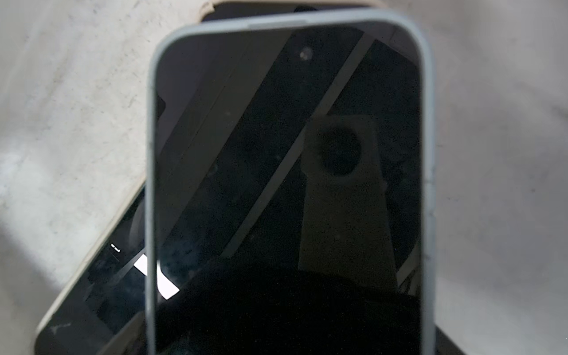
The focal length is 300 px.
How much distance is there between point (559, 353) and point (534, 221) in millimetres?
48

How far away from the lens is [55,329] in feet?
0.491

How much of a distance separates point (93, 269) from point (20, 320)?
0.055 metres

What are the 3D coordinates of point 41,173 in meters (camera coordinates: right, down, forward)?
(-0.124, -0.002, 0.149)

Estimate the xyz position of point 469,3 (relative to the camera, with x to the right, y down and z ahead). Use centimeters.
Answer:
(6.9, -6.1, 10.9)

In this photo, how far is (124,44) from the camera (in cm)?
13.5

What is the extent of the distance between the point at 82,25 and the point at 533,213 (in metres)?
0.208

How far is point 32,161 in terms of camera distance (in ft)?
0.488

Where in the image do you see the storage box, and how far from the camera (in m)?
[545, 217], 0.117 m

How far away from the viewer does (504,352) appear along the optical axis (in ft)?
0.407

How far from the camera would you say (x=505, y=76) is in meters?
0.113

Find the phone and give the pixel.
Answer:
[287, 171]

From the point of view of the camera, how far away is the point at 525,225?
0.118 m

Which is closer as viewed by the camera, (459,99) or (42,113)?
(459,99)

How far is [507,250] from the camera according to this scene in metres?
0.120

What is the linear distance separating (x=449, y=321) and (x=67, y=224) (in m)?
0.181

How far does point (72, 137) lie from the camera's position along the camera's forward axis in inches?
5.67

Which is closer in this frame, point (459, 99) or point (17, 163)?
point (459, 99)

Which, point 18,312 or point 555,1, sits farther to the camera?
point 18,312
